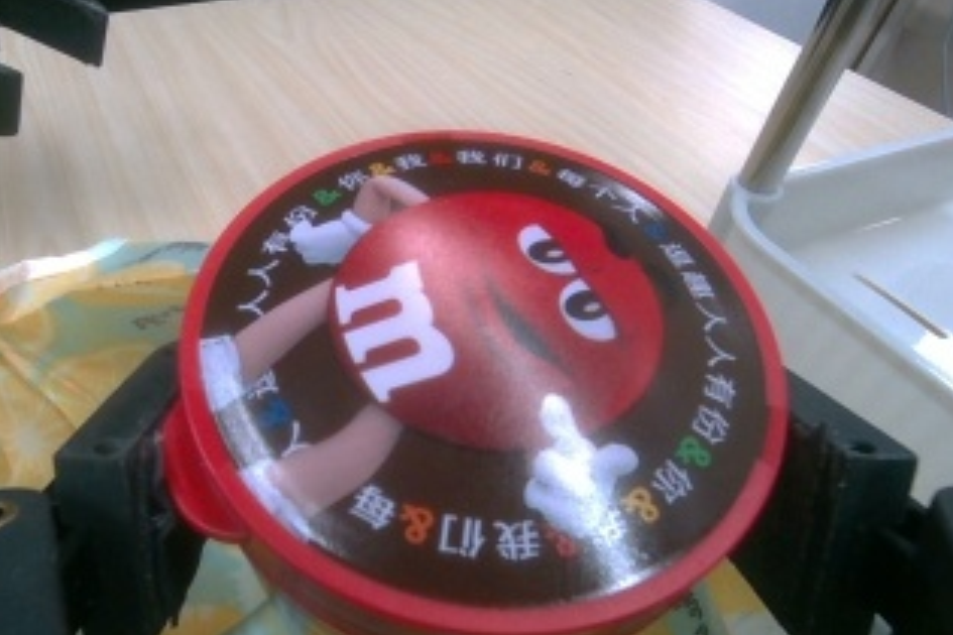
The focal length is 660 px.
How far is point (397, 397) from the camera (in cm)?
6.4
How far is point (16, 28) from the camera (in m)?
0.258
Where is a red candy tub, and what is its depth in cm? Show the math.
Location: (476, 421)
Endpoints: (239, 218), (707, 572)
Span in the image = √((707 - 239)² + (572 - 218)²) = 587 px
Real span ≈ 6.1 cm
Depth = focal length · real span / span in the image = 660 · 6.1 / 587 = 6.9 cm
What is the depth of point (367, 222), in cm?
7.7
